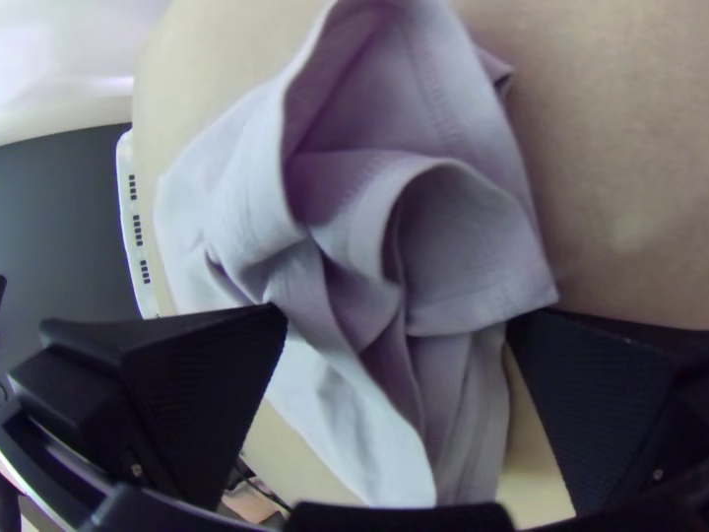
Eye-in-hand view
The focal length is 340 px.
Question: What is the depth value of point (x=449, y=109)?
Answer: roughly 8.1cm

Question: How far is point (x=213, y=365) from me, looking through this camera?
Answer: roughly 6.8cm

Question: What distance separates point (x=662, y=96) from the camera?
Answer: roughly 5.2cm

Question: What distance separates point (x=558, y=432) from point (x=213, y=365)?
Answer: roughly 8.5cm

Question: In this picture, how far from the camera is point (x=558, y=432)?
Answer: roughly 6.9cm

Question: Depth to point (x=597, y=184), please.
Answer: roughly 7.4cm

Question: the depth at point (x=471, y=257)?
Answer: roughly 8.1cm

